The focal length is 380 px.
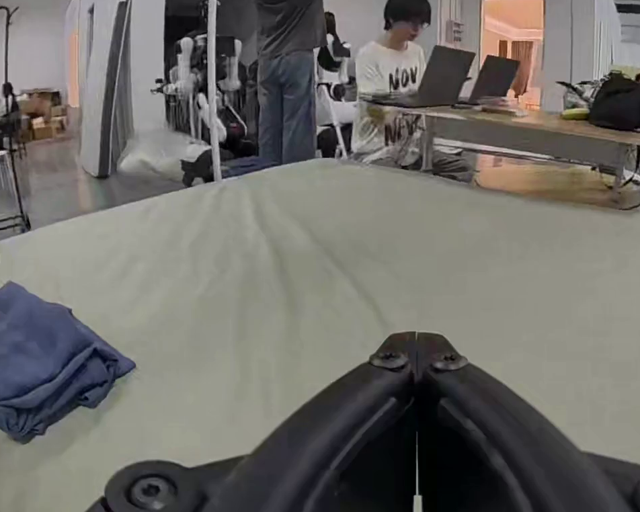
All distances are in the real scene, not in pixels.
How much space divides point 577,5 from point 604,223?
5.78 metres

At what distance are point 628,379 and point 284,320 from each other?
0.38m

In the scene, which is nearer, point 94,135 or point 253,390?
point 253,390

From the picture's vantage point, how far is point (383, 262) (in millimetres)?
578

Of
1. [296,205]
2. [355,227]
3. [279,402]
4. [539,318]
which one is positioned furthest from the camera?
[296,205]

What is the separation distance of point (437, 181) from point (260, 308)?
2.387 feet

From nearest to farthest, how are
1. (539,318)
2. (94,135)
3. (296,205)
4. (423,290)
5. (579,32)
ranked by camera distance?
(539,318) < (423,290) < (296,205) < (94,135) < (579,32)

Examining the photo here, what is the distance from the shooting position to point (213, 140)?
3.483ft

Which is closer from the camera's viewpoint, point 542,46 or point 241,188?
point 241,188

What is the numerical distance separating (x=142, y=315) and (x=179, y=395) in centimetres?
15.5

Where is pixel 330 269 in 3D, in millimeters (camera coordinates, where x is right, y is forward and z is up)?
(15, 568, -19)

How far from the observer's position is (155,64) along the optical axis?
3.47m

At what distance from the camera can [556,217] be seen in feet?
2.33

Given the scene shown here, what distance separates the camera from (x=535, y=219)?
27.93 inches

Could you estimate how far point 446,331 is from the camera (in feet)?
1.36

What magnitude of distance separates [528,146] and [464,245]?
0.72m

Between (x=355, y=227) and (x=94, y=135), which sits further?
(x=94, y=135)

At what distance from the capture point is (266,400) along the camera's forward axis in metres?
0.35

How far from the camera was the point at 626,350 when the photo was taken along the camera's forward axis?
1.053 ft

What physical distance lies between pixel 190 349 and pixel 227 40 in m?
2.93

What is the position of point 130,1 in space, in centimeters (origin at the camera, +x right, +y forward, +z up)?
(-212.3, 306.7, 237.7)

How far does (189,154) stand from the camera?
3028 millimetres

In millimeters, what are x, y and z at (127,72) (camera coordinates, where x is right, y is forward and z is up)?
(-2057, 3327, 1685)
